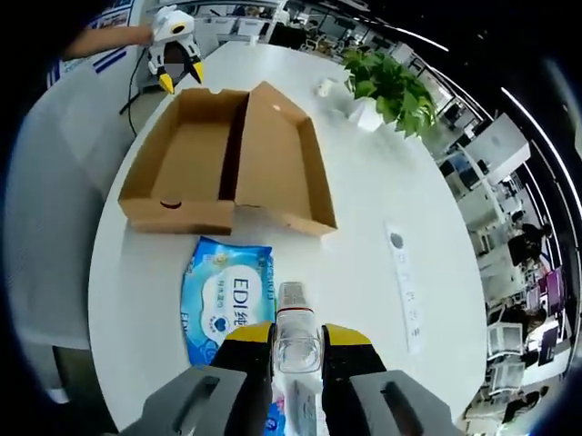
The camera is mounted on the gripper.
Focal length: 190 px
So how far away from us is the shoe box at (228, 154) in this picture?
around 33.0 centimetres
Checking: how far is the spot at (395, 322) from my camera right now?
around 31.1 centimetres
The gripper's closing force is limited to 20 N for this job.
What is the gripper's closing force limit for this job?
20 N
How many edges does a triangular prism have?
A triangular prism has nine edges.
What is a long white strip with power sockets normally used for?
Powering several electrical devices
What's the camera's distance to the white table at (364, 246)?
around 35.5 centimetres
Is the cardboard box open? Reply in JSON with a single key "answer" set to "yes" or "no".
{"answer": "yes"}
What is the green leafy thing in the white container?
A potted plant
